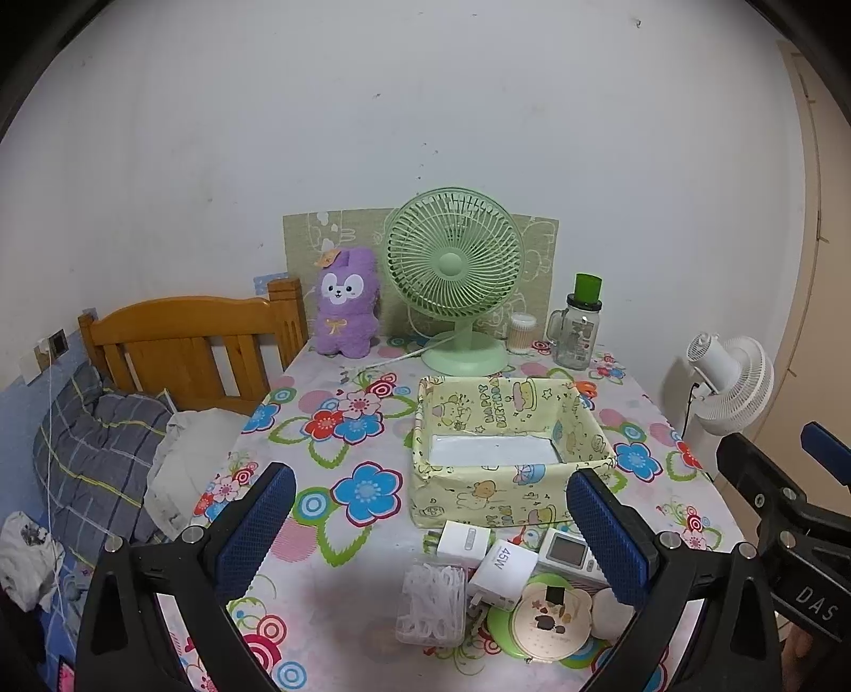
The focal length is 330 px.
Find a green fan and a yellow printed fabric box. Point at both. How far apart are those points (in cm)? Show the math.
Green fan: at (453, 248), depth ≈ 44.0 cm
Yellow printed fabric box: at (498, 445), depth ≈ 41.8 cm
Difference in the image plane ≈ 27.7 cm
Depth difference = 44.0 - 41.8 = 2.2 cm
Straight-line distance = √(difference in the image plane² + depth difference²) = √(27.7² + 2.2²) = 27.8 cm
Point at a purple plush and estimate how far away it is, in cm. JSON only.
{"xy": [347, 287], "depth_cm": 61.0}
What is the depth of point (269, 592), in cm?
23.5
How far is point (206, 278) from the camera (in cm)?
66.1
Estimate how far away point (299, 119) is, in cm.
49.3
